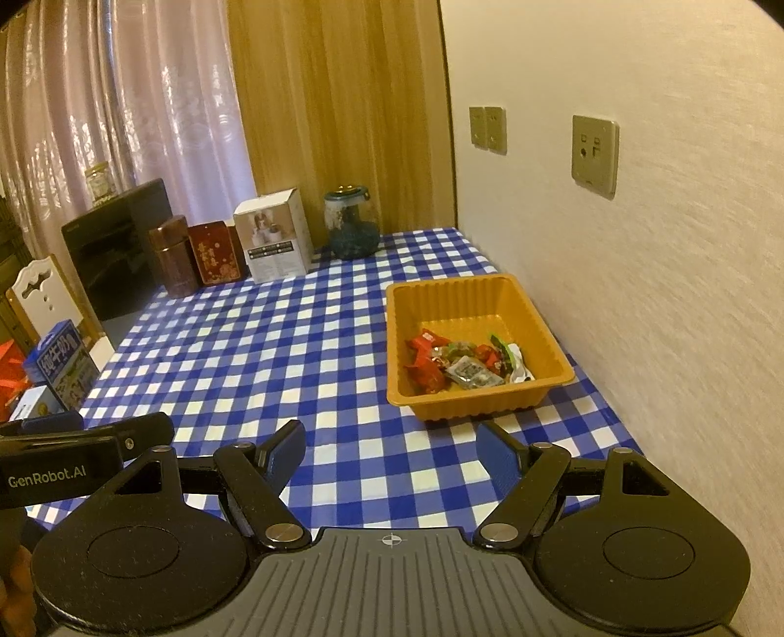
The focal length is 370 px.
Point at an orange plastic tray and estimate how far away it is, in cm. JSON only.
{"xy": [466, 308], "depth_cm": 59.4}
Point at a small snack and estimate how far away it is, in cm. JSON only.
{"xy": [466, 372], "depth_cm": 46.0}
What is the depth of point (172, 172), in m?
1.42
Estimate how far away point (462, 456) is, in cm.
38.5
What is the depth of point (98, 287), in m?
0.93
